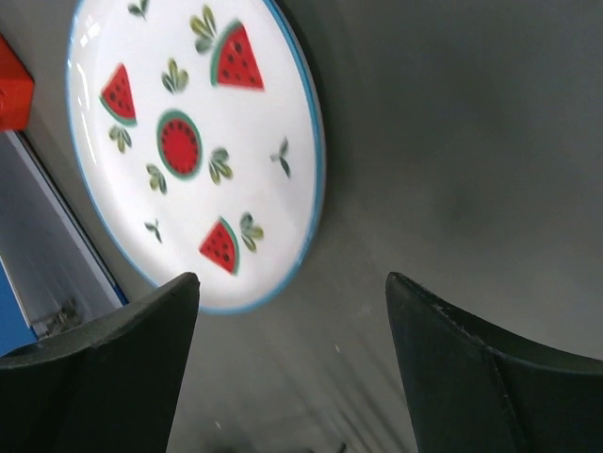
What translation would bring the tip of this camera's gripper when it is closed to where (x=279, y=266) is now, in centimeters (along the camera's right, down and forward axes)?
(-0.8, 0.0, 5.4)

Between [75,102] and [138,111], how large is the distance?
57 millimetres

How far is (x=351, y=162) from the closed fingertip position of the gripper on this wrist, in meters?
0.07

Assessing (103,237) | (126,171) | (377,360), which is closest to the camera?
(377,360)

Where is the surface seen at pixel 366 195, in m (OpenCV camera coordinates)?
(0.031, -0.016, 0.177)

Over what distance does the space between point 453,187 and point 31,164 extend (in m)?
0.36

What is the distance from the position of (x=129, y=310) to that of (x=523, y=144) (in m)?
0.15

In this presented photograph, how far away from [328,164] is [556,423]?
14.4cm

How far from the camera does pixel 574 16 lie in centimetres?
11.9

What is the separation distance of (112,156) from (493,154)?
0.24m

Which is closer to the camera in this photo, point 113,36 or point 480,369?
point 480,369

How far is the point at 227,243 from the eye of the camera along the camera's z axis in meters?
0.23

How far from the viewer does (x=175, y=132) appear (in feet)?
0.73

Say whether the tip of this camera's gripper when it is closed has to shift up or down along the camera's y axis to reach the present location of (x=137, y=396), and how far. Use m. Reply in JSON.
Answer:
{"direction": "down", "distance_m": 0.021}

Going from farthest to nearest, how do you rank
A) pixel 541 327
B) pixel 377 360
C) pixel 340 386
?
pixel 340 386 > pixel 377 360 > pixel 541 327

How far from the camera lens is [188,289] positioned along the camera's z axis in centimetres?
13.3

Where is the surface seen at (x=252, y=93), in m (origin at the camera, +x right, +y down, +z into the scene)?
(-0.025, -0.067, 0.183)

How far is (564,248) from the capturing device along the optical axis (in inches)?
5.50

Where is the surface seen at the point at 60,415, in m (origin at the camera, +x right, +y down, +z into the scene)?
(-0.041, 0.032, 0.062)

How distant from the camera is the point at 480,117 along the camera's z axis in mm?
142

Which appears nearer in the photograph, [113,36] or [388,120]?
[388,120]

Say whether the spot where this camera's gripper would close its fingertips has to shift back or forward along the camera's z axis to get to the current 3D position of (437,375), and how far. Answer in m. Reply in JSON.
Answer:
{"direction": "back", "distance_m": 0.053}

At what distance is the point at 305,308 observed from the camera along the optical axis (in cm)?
22.0

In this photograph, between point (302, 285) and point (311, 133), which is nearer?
point (311, 133)

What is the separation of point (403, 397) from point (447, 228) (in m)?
0.10

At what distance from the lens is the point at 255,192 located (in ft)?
0.66

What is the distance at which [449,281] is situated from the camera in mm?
168
